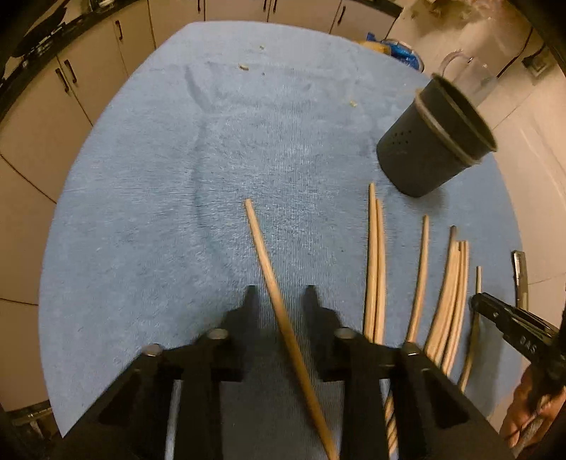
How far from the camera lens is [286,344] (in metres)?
0.12

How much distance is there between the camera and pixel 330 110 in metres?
0.20

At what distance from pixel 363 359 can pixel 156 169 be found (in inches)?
6.95

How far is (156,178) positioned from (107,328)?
0.12 metres

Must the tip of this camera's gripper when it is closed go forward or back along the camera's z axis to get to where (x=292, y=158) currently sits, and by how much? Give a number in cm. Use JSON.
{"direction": "forward", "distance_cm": 3.6}

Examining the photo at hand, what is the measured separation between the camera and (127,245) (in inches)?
4.82

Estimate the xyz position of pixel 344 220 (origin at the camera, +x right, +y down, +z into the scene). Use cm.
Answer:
(4.7, -1.1, 15.7)

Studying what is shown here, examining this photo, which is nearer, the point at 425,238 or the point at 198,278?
the point at 198,278

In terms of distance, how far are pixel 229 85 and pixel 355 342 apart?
24.5 centimetres

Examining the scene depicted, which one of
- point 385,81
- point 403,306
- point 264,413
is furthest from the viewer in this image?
point 385,81

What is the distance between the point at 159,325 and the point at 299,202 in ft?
0.42

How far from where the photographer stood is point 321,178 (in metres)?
0.17

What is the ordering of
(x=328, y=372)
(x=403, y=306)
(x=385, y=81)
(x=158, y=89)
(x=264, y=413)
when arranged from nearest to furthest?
(x=328, y=372) → (x=264, y=413) → (x=403, y=306) → (x=158, y=89) → (x=385, y=81)

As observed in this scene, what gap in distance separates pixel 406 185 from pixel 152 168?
21.6 centimetres

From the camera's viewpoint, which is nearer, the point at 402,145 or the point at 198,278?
the point at 198,278

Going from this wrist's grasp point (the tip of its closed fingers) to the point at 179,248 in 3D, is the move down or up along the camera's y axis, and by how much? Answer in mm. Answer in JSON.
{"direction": "up", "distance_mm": 27}

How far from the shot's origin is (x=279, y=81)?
0.20 meters

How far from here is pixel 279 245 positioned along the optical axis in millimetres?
143

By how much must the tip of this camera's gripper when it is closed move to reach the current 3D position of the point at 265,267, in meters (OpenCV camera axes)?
(-0.010, -0.016, 0.003)

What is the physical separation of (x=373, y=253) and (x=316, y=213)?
5.1 centimetres

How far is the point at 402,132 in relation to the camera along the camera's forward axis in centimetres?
14.3

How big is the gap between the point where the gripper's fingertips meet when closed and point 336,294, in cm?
3.8

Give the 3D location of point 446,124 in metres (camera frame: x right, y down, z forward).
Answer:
(0.114, -0.077, 0.103)

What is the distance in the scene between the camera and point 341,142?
0.18 meters

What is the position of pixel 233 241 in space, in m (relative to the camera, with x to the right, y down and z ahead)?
(-0.031, 0.004, 0.138)

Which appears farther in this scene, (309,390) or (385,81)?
(385,81)

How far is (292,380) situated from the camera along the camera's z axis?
116mm
